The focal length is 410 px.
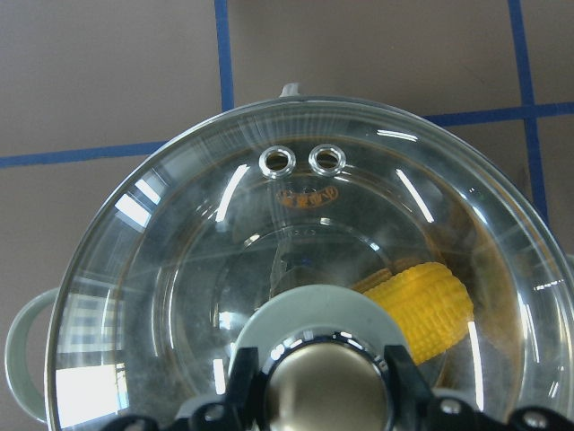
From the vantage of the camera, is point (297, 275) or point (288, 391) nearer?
point (288, 391)

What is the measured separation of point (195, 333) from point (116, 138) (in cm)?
17.9

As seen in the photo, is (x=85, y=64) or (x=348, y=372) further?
(x=85, y=64)

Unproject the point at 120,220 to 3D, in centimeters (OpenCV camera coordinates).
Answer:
(-8.7, 0.4, 21.0)

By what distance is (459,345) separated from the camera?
0.235 meters

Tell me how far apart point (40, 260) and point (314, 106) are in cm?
26.5

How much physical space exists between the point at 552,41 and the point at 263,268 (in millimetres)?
294

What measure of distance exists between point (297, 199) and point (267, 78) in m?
0.132

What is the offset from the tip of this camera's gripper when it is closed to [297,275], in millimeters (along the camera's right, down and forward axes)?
(-8, -18, 120)

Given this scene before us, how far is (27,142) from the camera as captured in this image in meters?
0.340

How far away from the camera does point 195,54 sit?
0.341 metres

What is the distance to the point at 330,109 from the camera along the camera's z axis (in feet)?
0.679

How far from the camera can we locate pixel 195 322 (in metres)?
0.254

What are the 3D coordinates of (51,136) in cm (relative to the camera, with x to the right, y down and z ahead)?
(-19.8, -6.2, 34.0)

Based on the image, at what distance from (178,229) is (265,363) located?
121 millimetres

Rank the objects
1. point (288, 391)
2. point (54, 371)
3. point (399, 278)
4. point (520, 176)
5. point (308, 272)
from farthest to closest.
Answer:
point (520, 176)
point (308, 272)
point (399, 278)
point (54, 371)
point (288, 391)

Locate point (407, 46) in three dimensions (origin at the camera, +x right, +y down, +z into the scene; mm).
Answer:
(93, -135, 335)

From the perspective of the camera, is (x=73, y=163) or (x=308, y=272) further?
(x=73, y=163)

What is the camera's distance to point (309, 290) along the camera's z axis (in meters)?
0.162

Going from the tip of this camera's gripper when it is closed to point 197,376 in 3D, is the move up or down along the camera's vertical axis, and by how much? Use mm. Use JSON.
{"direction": "down", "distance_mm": 40}

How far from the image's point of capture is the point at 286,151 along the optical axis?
0.750 ft

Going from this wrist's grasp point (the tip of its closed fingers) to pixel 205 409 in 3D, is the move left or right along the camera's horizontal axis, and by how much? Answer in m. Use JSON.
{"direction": "left", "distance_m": 0.034}

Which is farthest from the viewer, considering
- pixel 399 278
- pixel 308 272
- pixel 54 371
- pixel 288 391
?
pixel 308 272

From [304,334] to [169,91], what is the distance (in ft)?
0.872

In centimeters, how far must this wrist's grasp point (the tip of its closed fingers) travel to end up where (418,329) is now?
9.0

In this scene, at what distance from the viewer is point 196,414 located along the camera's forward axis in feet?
0.364

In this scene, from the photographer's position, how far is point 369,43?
336mm
